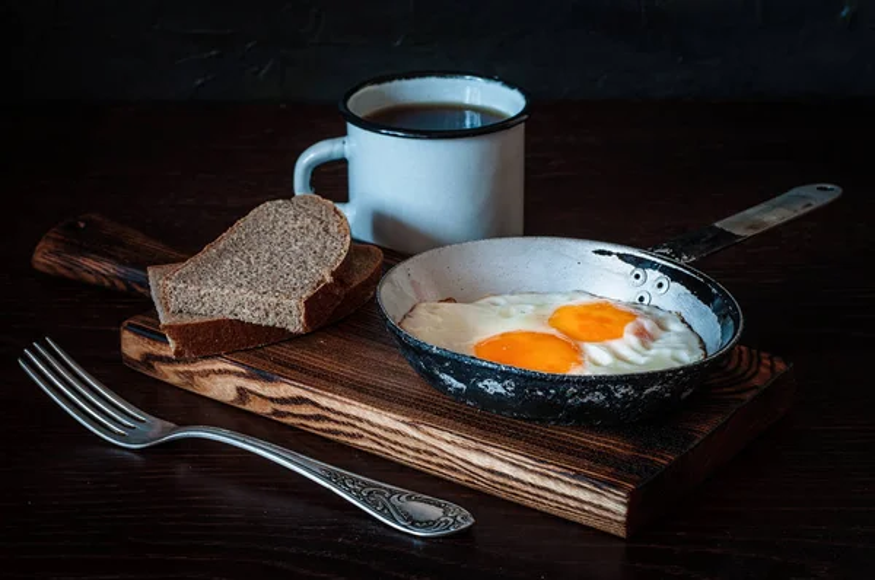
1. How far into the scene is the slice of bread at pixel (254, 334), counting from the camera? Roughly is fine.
~81 cm
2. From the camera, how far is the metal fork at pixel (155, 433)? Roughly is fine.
~76 cm
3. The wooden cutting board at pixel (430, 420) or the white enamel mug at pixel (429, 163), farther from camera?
the white enamel mug
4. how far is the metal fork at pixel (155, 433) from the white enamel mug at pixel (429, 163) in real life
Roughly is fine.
~22 cm
